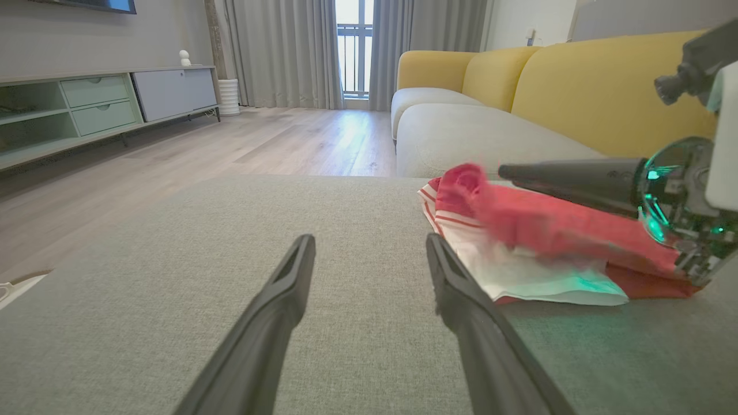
> Please check if the railing's width goes beyond 15cm. Write 1 for yes and 0 for no.
1
> Which is nearer to us in this shot, the railing or the yellow cushion located at (585,94)?
The yellow cushion.
